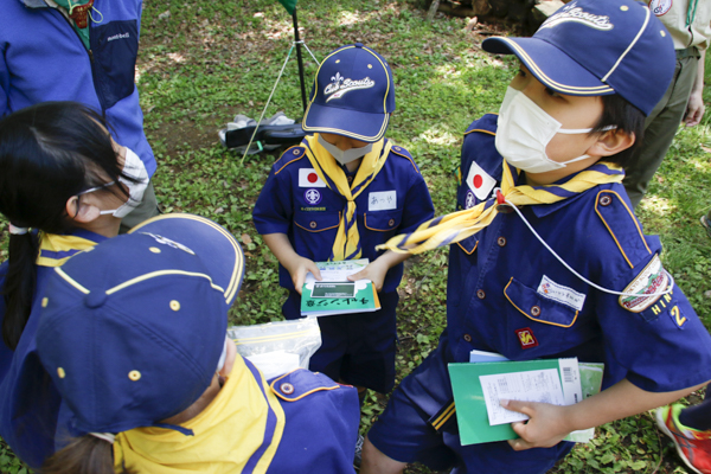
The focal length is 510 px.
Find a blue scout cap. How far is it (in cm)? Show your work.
Location: (141, 321)
Edges: (72, 426), (215, 224)
Size in the image = sqrt((215 - 72)^2 + (426 - 224)^2) = 247 px
Real size ≈ 24.9 cm
Distance from the camera = focal length * real size / size in the image = 510 * 24.9 / 247 = 51.4 cm
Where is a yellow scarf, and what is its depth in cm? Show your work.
Location: (488, 209)
Edges: (377, 247), (616, 166)
Size in the image = sqrt((616 - 377)^2 + (247 - 166)^2) = 252 px
Real size ≈ 37.8 cm
Distance from the camera = focal length * real size / size in the image = 510 * 37.8 / 252 = 76.5 cm
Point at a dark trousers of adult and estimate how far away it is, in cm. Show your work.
Location: (661, 126)
Edges: (632, 204), (695, 47)
Size in the image = sqrt((695 - 632)^2 + (204 - 47)^2) = 169 px
Real size ≈ 51.1 cm
Distance from the camera = focal length * real size / size in the image = 510 * 51.1 / 169 = 154.2 cm
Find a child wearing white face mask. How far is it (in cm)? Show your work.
Location: (346, 211)
Edges: (343, 47), (360, 396)
Size in the image = sqrt((360 - 343)^2 + (396 - 47)^2) = 349 px
Real size ≈ 71.6 cm
Distance from the camera = focal length * real size / size in the image = 510 * 71.6 / 349 = 104.6 cm
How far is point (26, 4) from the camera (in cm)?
99.7
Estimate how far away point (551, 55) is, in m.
0.664
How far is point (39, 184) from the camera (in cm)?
68.9
